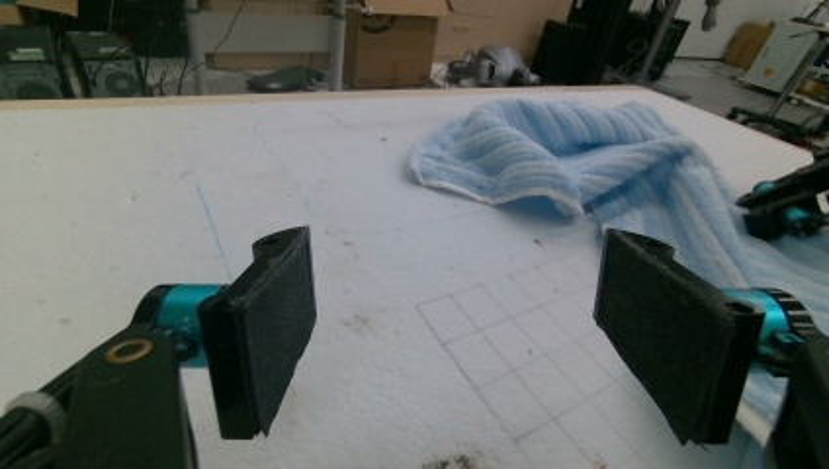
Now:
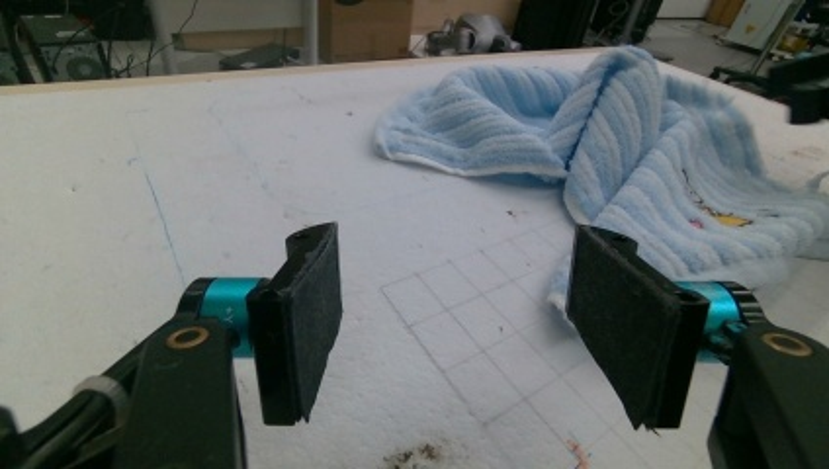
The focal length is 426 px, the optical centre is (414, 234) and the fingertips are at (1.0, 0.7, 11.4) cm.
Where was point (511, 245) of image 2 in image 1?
[538, 272]
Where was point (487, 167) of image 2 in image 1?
[511, 192]
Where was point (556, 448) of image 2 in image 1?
[584, 467]
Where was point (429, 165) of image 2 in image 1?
[459, 192]
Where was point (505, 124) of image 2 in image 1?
[528, 150]
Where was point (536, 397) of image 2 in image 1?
[564, 418]
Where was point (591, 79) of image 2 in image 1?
[614, 115]
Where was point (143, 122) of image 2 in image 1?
[194, 138]
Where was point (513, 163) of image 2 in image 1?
[531, 186]
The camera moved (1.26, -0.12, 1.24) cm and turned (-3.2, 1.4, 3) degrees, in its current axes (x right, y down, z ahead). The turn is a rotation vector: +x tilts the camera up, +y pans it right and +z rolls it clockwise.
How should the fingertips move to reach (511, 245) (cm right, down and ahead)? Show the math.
Match in image 1: (538, 272)
Lens distortion: small
Corrected for the turn = (538, 272) rotated by (3.2, -1.4, -3) degrees = (528, 242)
Shift in x = 528 - 511 = 17 px
Pixels from centre = 528 - 414 = 114 px
Depth = (focal length * move right - pixels from centre * move ahead) / shift = (426 * 1.26 - 114 * 1.24) / 17 = (536.76 - 141.36) / 17 = 395.4 / 17 = 23.3 cm
Right of the camera = (x - centre x) * depth / focal length = (511 - 414) * 23.3 / 426 = 5.3 cm
Down from the camera = (y - centre y) * depth / focal length = (245 - 234) * 23.3 / 426 = 0.6 cm
Offset = (right, down, depth) - fingertips = (5.3, 0.6, 23.3) - (1.0, 0.7, 11.4) = (4.3, -0.1, 11.9) cm
Would the fingertips close on that exact spot? no
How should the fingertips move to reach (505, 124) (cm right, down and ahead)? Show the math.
Match in image 1: (528, 150)
Lens distortion: small
Corrected for the turn = (528, 150) rotated by (3.2, -1.4, -3) degrees = (513, 120)
Shift in x = 513 - 505 = 8 px, too small to triangulate
Depth: about 27.4 cm
Right of the camera = (x - centre x) * depth / focal length = (505 - 414) * 27.4 / 426 = 5.9 cm
Down from the camera = (y - centre y) * depth / focal length = (124 - 234) * 27.4 / 426 = -7.1 cm
Offset = (right, down, depth) - fingertips = (5.9, -7.1, 27.4) - (1.0, 0.7, 11.4) = (4.9, -7.8, 16.0) cm
Would the fingertips close on that exact spot? no
